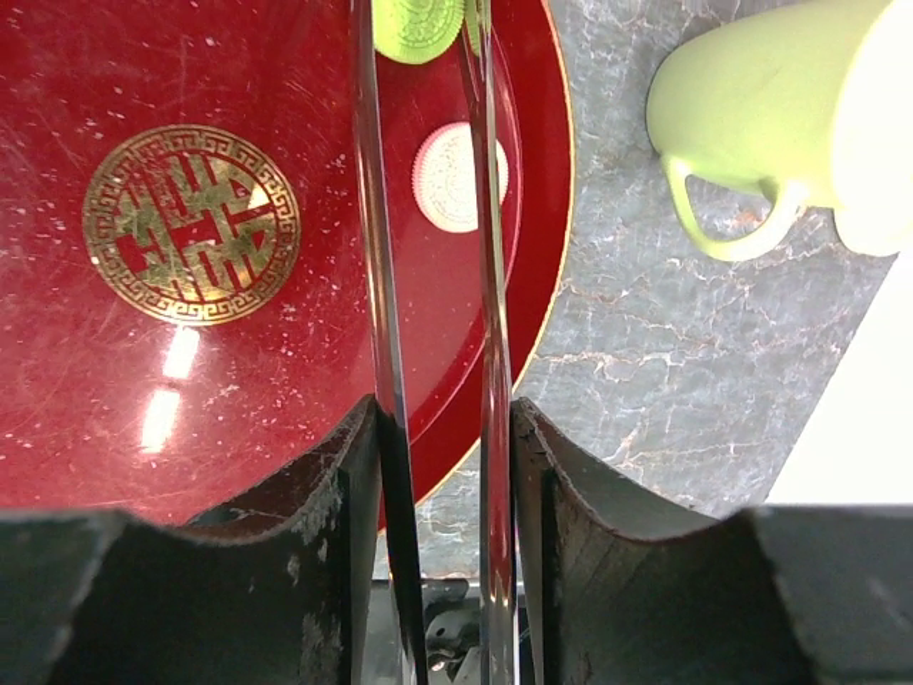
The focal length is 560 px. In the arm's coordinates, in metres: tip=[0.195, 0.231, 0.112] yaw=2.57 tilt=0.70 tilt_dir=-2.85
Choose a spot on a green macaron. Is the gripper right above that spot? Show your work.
Green macaron: pixel (417, 22)
Spot straight below the gripper: (328, 310)
Offset right in the picture ≈ 0.038 m
Offset up in the picture ≈ 0.106 m
Picture right, in the arm's axes = (cos(yaw), sin(yaw)) = (cos(2.57), sin(2.57)) = (-0.841, 0.541)
Picture up, in the arm's axes = (-sin(yaw), cos(yaw)) = (-0.541, -0.841)
Move = offset right × picture right + offset up × picture up = 0.038 × (-0.841, 0.541) + 0.106 × (-0.541, -0.841) = (-0.089, -0.069) m
Goal = tip + move = (0.195, 0.231) + (-0.089, -0.069) = (0.106, 0.162) m
Length of the move = √((-0.089)² + (-0.069)²) = 0.113 m
Lined up (within 0.02 m)? 0.113 ≥ 0.02, so no
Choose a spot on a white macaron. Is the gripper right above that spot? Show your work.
White macaron: pixel (457, 180)
Spot straight below the gripper: (328, 310)
Offset right in the picture ≈ 0.057 m
Offset up in the picture ≈ 0.050 m
Picture right, in the arm's axes = (cos(yaw), sin(yaw)) = (cos(2.57), sin(2.57)) = (-0.841, 0.541)
Picture up, in the arm's axes = (-sin(yaw), cos(yaw)) = (-0.541, -0.841)
Move = offset right × picture right + offset up × picture up = 0.057 × (-0.841, 0.541) + 0.050 × (-0.541, -0.841) = (-0.075, -0.011) m
Goal = tip + move = (0.195, 0.231) + (-0.075, -0.011) = (0.120, 0.220) m
Length of the move = √((-0.075)² + (-0.011)²) = 0.076 m
Lined up (within 0.02 m)? 0.076 ≥ 0.02, so no
